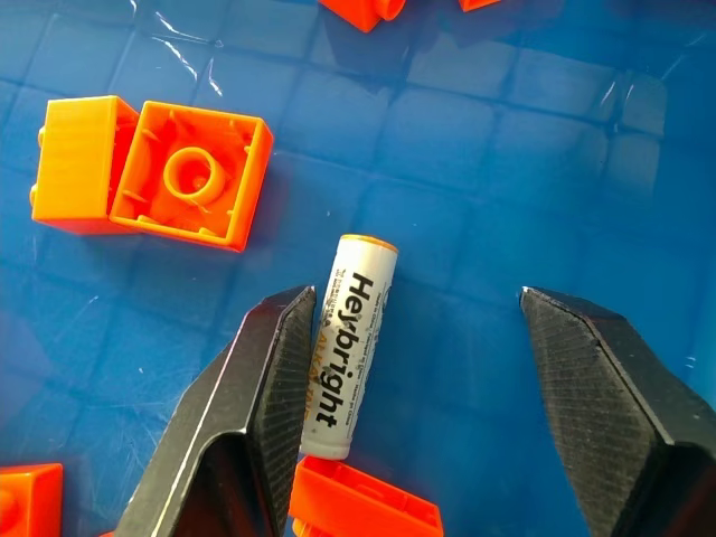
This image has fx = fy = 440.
What distance separates the smooth white cylindrical battery near (347,347) from the camera (centimetres)? Round it. The depth is 10 cm.
Report the longest visible dimension of the smooth white cylindrical battery near (347,347). In centimetres, please. Round it. 5 cm or so.
